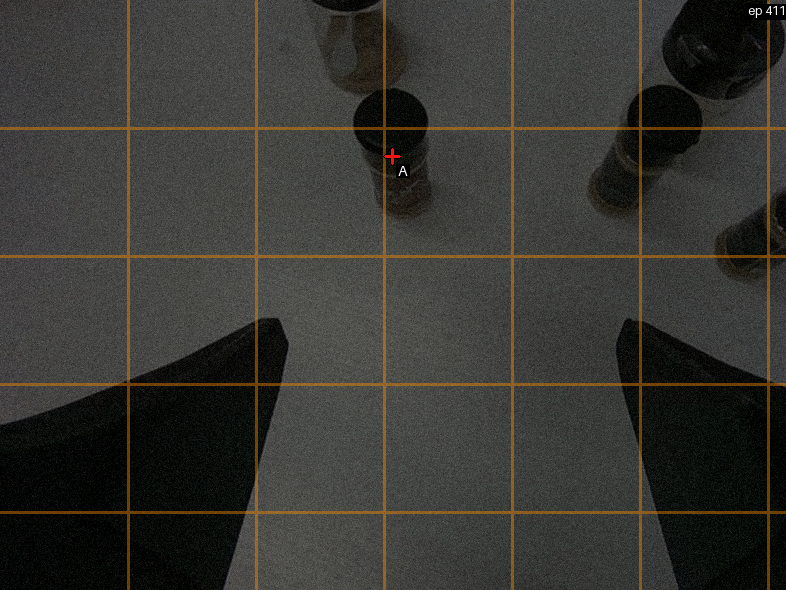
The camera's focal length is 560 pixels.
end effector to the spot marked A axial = 15.3 centimetres.
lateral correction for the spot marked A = Left.
